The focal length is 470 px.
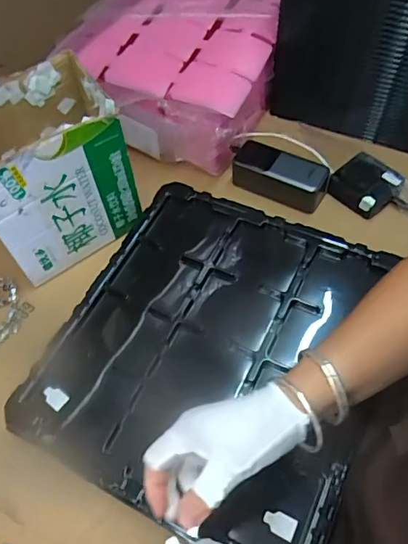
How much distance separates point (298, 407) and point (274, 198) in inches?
15.74

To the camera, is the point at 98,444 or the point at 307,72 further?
the point at 307,72

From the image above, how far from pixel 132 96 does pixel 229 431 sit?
48.5 centimetres

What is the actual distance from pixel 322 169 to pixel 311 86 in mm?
181

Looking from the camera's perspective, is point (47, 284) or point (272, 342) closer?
point (272, 342)

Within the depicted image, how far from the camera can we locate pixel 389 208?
670mm

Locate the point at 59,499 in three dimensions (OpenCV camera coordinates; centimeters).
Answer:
(-15.5, 24.4, 50.7)

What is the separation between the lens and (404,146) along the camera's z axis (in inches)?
29.31

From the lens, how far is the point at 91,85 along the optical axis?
55.5 centimetres

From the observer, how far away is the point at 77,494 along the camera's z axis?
1.669ft

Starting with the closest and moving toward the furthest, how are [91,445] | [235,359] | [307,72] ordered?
[91,445]
[235,359]
[307,72]

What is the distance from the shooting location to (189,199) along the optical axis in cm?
65.1

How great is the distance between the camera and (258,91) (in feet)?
2.28

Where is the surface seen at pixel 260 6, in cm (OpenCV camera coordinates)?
(8.8, -41.6, 74.2)

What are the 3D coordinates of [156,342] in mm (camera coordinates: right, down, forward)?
(-54, 79, 533)

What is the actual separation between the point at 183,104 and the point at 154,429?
0.40m

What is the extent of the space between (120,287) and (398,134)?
0.48m

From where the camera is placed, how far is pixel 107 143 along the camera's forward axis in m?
0.55

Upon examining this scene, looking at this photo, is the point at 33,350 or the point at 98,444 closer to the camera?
the point at 98,444

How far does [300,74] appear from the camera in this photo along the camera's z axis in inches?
29.42

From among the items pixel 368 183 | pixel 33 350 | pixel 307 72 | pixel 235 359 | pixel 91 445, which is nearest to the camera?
pixel 91 445

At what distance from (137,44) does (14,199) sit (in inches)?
13.72

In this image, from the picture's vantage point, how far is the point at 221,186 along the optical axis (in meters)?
0.72
